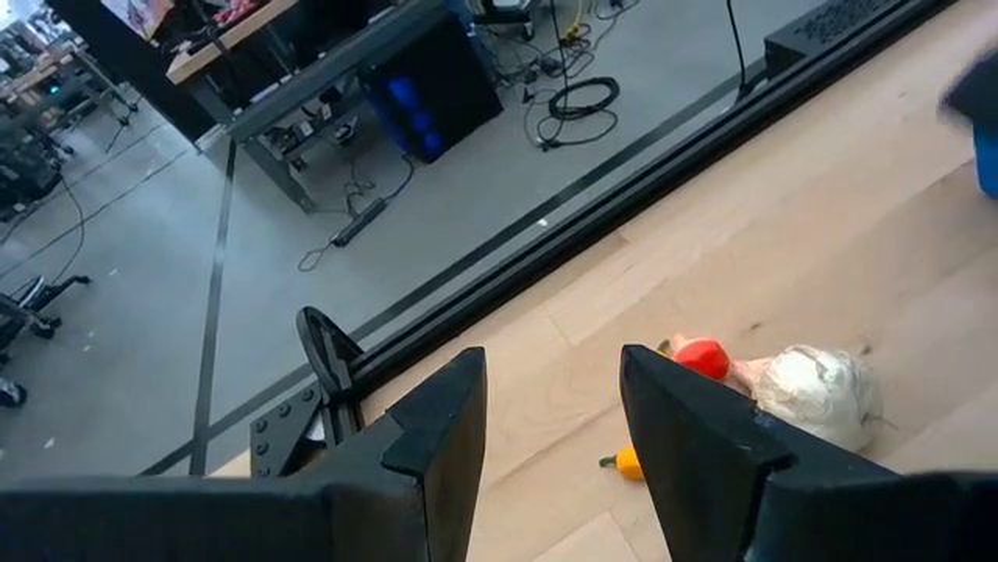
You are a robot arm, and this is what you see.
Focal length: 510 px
Input: Along the approach axis only, how far from the fingertips to the garlic bulb (millimeters)? Return JSON.
Output: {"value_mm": 80}
Input: Which side of the fingers is the garlic bulb on, and how far over (millimeters)? Return JSON. Count right as positive.
Output: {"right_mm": 114}
